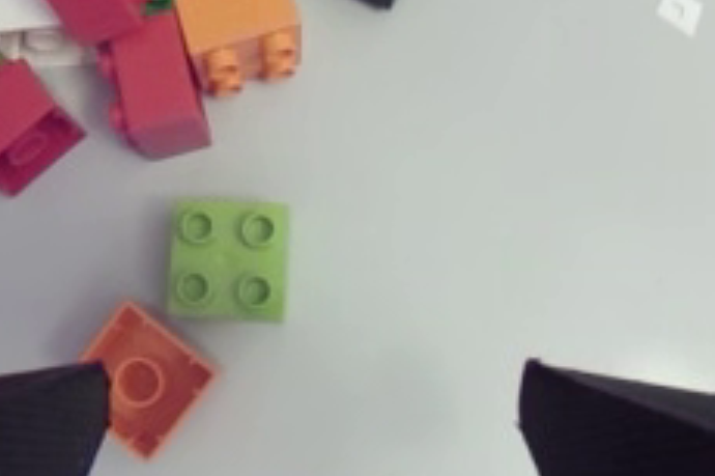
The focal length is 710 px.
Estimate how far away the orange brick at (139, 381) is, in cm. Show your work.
Real size ≈ 3.2 cm
Edges: (90, 339), (182, 418)
Apparent size = sqrt((182 - 90)^2 + (418 - 339)^2) = 121 px
Depth = focal length * real size / apparent size = 710 * 3.2 / 121 = 18.8 cm
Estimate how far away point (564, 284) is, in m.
0.205
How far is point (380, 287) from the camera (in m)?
0.204
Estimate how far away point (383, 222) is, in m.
0.207
